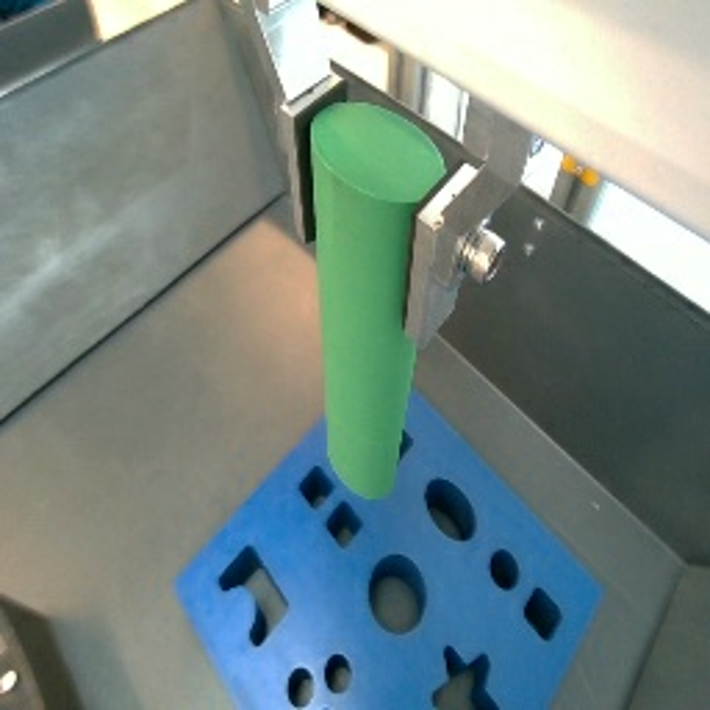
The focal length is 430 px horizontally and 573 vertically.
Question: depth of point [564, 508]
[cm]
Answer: Estimated at 39.8 cm.

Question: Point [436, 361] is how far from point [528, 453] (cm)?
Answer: About 11.6 cm apart.

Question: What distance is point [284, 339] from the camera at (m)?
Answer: Approximately 0.490 m.

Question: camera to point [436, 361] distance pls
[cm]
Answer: Around 47.4 cm.

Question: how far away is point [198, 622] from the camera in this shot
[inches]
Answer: Point [198, 622] sits about 12.3 in away.

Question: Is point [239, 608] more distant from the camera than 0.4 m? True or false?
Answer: false

